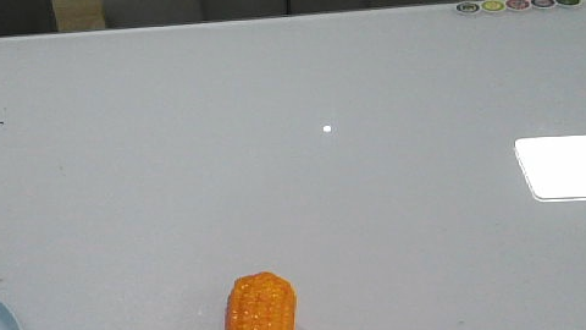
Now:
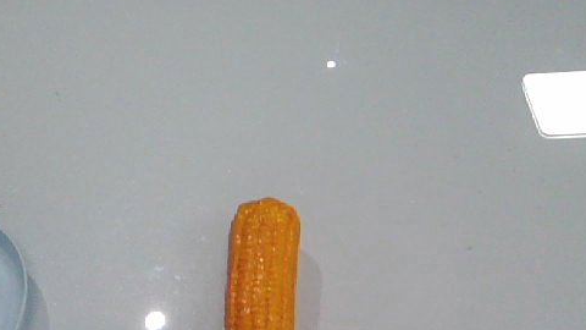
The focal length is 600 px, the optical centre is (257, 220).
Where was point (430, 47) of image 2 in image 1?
[422, 114]
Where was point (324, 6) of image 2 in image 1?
[319, 76]
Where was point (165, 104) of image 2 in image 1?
[165, 175]
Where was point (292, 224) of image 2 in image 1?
[287, 298]
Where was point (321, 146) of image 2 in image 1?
[317, 214]
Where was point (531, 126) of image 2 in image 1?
[525, 190]
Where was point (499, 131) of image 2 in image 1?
[493, 198]
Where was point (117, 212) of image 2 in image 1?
[117, 284]
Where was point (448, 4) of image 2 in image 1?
[439, 72]
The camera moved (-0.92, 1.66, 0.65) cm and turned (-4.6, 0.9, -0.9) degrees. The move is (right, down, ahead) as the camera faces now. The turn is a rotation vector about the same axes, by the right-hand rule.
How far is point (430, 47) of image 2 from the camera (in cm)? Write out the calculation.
Same point in image 1: (422, 114)
Lens distortion: small
Corrected for the turn = (422, 114) rotated by (4.6, -0.9, 0.9) degrees = (417, 67)
Parallax in y = 67 - 47 = 20 px
Pixels from centre = 67 - 220 = -153 px
Depth = (focal length * move down - pixels from centre * move ahead) / parallax = (600 * 1.66 - (-153) * 0.65) / 20 = (996 - (-99.45)) / 20 = 1095.45 / 20 = 54.8 cm
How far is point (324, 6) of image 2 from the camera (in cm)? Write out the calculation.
Same point in image 1: (319, 76)
Lens distortion: small
Corrected for the turn = (319, 76) rotated by (4.6, -0.9, 0.9) degrees = (313, 25)
Parallax in y = 25 - 6 = 19 px
Pixels from centre = 25 - 220 = -195 px
Depth = (focal length * move down - pixels from centre * move ahead) / parallax = (600 * 1.66 - (-195) * 0.65) / 19 = (996 - (-126.75)) / 19 = 1122.75 / 19 = 59.1 cm
